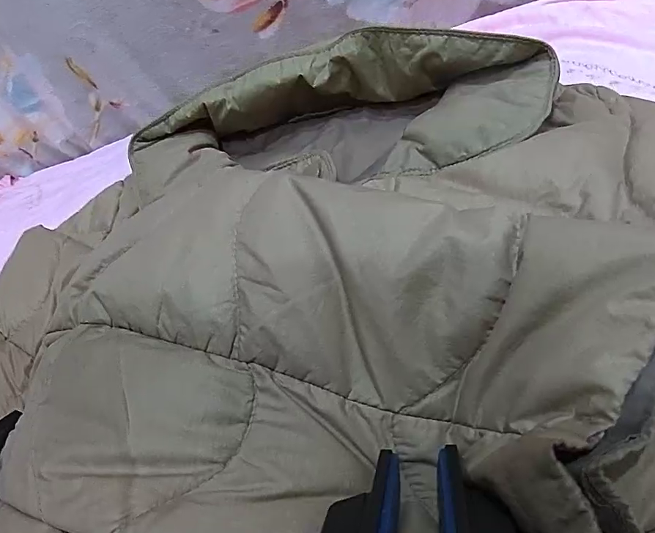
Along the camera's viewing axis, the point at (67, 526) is one hundred two millimetres out.
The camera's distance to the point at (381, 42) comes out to two hundred forty-two millimetres.
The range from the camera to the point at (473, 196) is one hundred thirty-six millimetres.
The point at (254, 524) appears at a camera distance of ninety-four millimetres.
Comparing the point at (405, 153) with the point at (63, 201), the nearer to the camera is the point at (405, 153).
